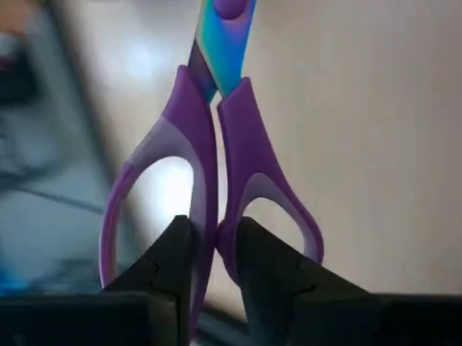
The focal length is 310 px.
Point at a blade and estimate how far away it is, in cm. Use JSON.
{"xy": [223, 35], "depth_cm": 8.6}
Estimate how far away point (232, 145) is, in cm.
9.4
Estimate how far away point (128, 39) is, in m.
0.27
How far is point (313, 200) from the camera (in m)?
0.21
